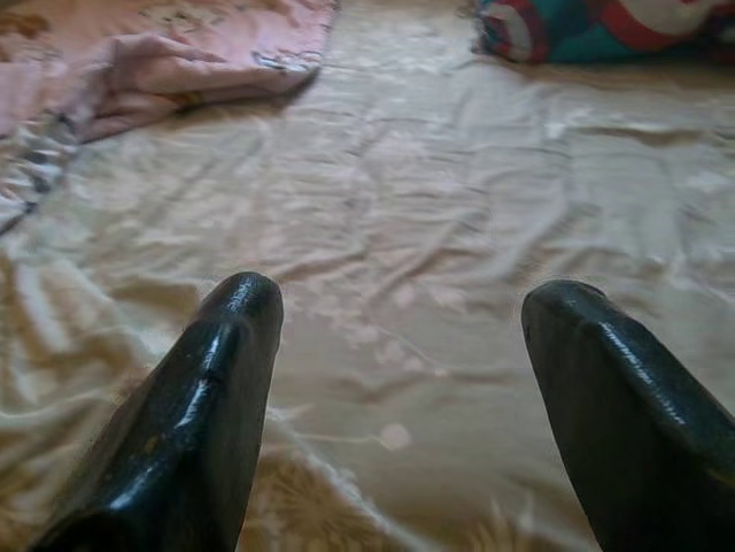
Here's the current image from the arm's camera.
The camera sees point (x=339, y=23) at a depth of 41.2 in.
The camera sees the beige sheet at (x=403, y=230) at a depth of 19.9 in.
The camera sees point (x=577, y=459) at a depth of 3.2 in.
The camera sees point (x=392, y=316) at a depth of 16.2 in.
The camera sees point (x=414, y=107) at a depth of 29.4 in.
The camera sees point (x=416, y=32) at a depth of 40.5 in.
